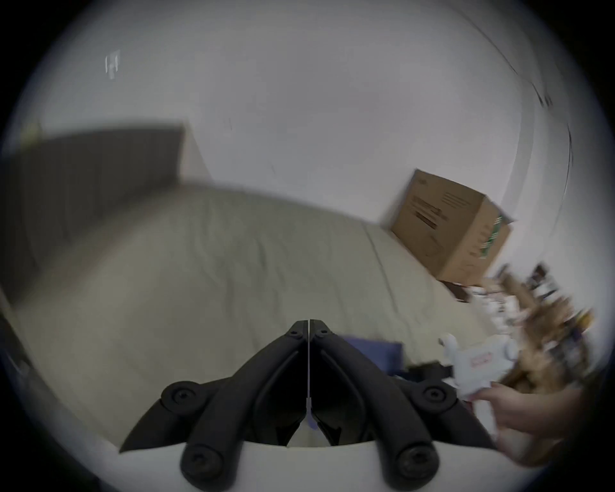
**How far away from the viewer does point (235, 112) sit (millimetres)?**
805 millimetres

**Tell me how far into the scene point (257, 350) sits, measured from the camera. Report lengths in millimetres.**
261 millimetres

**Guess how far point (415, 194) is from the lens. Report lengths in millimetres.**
1076 millimetres

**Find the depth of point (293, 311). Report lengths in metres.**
0.359 metres

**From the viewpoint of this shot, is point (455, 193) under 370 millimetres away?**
No

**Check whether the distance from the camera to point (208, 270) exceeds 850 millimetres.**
No

